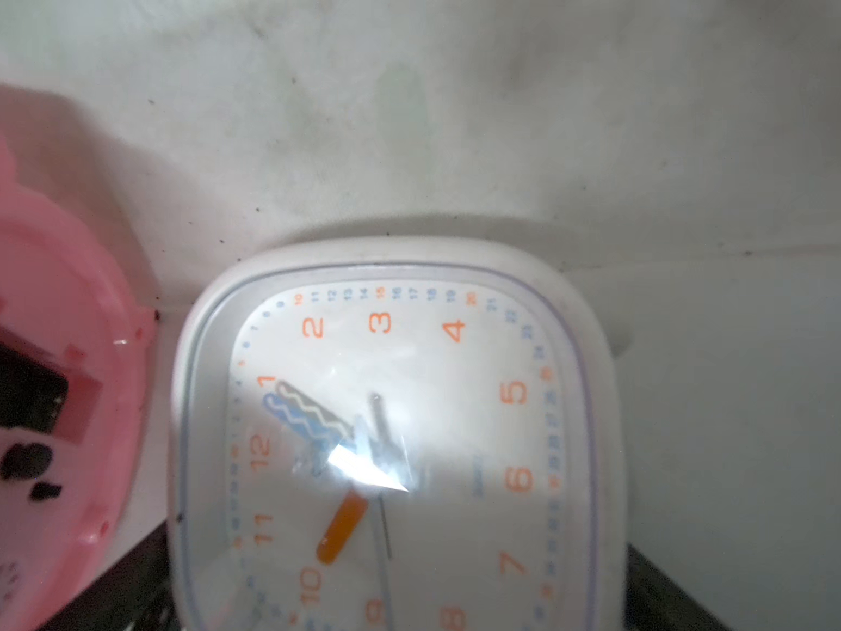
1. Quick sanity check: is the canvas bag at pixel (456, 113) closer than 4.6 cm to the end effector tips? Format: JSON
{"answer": false}
